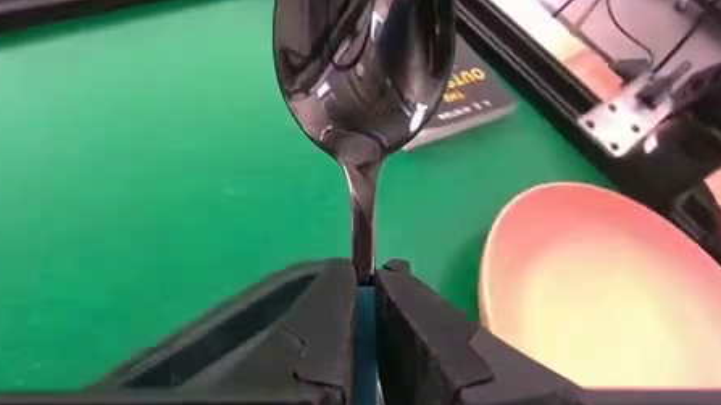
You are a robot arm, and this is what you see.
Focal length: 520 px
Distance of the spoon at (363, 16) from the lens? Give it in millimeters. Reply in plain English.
The z-distance from the camera to the spoon at (363, 16) is 107 mm.
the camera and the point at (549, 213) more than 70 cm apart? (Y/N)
N
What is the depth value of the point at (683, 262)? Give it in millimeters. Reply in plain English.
In camera coordinates, the point at (683, 262) has a depth of 439 mm.
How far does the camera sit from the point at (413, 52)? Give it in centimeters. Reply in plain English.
From where the picture was taken, the point at (413, 52) is about 10.9 cm away.
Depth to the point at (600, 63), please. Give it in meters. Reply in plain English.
Seen from the camera, the point at (600, 63) lies at a depth of 0.631 m.
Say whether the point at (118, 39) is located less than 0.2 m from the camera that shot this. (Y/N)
N
